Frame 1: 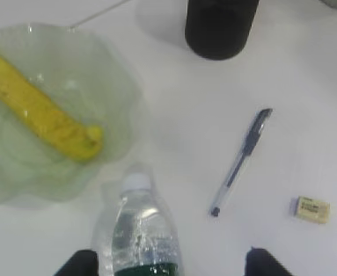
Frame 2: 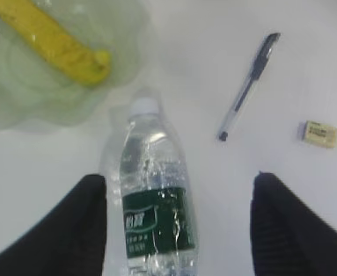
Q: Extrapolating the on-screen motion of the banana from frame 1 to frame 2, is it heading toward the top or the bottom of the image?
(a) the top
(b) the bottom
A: a
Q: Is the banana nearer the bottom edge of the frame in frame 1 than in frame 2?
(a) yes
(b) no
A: a
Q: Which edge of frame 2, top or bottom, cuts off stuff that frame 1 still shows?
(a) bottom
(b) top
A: b
